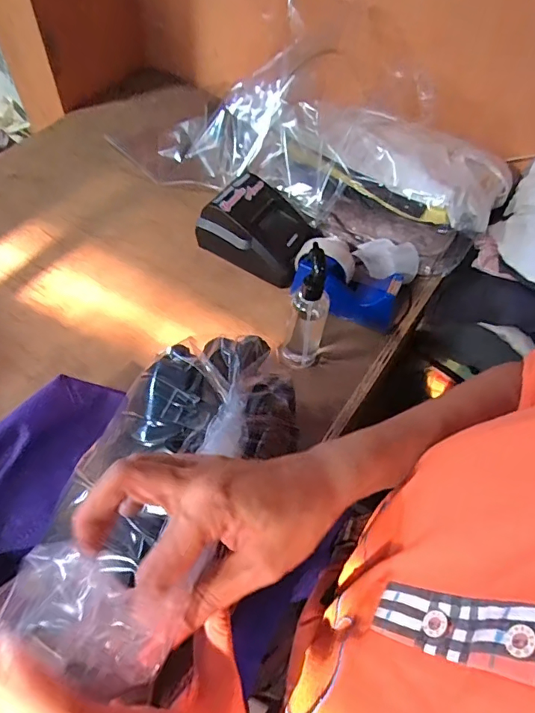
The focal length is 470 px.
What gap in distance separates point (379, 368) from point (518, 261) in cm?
27.1

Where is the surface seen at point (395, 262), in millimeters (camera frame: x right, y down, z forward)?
(194, -142, 719)

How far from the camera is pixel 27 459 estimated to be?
52.8 centimetres

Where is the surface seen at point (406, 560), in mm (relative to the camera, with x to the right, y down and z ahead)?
(71, 104, 242)

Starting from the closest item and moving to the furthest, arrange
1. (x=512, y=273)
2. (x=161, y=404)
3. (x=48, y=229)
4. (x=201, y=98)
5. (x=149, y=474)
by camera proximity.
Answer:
(x=149, y=474) → (x=161, y=404) → (x=512, y=273) → (x=48, y=229) → (x=201, y=98)

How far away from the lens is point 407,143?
0.798 meters

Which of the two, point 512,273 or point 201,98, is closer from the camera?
point 512,273

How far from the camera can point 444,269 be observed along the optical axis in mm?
745

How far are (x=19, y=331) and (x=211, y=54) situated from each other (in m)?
0.846

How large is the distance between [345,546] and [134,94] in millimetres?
1008

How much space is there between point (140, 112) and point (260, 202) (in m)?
0.455

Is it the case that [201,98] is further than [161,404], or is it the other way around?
[201,98]

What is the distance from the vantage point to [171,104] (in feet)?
3.381

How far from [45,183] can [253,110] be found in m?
0.412

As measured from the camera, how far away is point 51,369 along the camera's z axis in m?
0.668

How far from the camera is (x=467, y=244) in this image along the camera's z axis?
73.8cm

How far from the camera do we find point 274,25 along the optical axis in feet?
3.152

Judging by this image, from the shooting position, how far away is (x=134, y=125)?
3.299ft

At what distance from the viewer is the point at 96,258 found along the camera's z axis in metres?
0.789

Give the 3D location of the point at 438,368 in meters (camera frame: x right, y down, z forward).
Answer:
(0.307, 0.022, 0.850)

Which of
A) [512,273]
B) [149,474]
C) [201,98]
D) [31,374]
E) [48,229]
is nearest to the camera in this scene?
[149,474]

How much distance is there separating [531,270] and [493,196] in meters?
0.153
